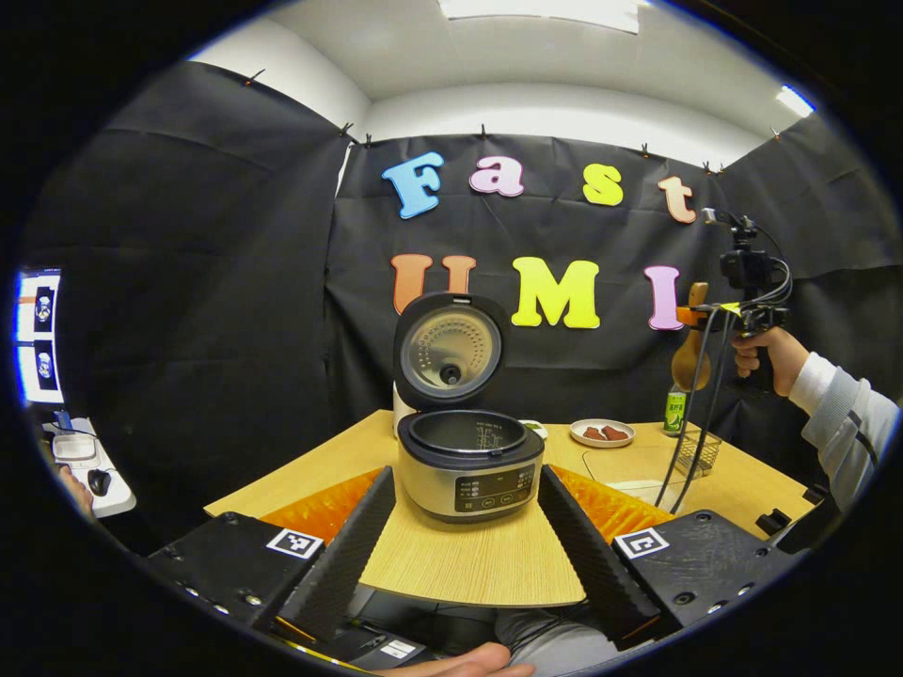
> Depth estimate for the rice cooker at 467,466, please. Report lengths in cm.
About 36.3 centimetres
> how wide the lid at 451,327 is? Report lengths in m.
About 0.206 metres
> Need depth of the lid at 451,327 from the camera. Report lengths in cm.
About 54.2 centimetres
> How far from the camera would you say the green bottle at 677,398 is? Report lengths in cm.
About 75.5 centimetres
